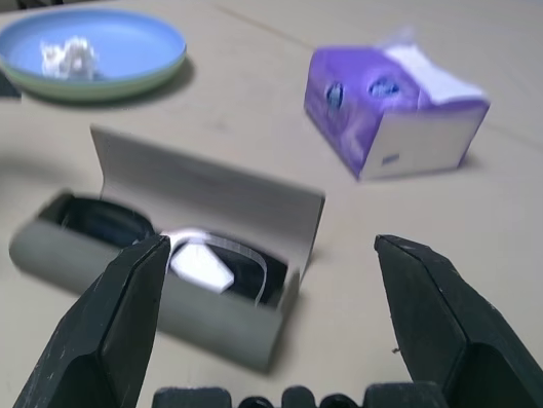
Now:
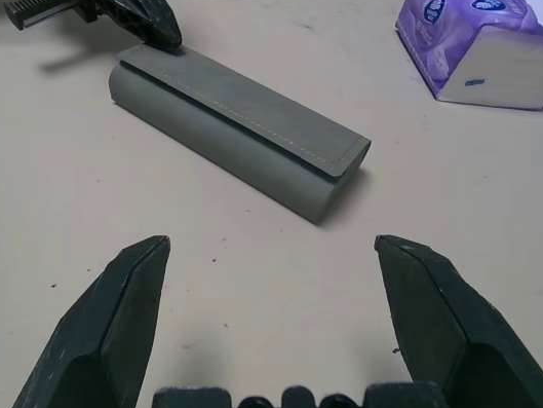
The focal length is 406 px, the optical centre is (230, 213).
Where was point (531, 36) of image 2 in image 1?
[429, 111]
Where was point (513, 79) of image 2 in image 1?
[425, 148]
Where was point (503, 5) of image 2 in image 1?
[397, 87]
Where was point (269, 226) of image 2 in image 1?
hidden
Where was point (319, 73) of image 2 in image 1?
hidden
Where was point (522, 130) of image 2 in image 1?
[447, 194]
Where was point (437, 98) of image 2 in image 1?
[360, 178]
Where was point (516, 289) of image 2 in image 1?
hidden
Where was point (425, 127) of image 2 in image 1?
[356, 217]
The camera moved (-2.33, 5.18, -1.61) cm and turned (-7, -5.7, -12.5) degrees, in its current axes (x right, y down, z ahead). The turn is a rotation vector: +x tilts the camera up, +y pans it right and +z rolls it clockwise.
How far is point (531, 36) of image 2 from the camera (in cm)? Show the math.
In image 1: (429, 111)
Lens distortion: small
Corrected for the turn = (429, 111) rotated by (7, 5.7, 12.5) degrees = (515, 104)
Disparity in y = 104 - 36 = 68 px
Pixels from centre = 104 - 213 = -109 px
Depth = (focal length * move down - pixels from centre * move ahead) / disparity = (406 * 5.18 - (-109) * (-1.61)) / 68 = (2103.08 - 175.49) / 68 = 1927.59 / 68 = 28.3 cm
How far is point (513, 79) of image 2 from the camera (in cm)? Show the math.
In image 1: (425, 148)
Lens distortion: small
Corrected for the turn = (425, 148) rotated by (7, 5.7, 12.5) degrees = (498, 143)
Disparity in y = 143 - 79 = 64 px
Pixels from centre = 143 - 213 = -70 px
Depth = (focal length * move down - pixels from centre * move ahead) / disparity = (406 * 5.18 - (-70) * (-1.61)) / 64 = (2103.08 - 112.7) / 64 = 1990.38 / 64 = 31.1 cm
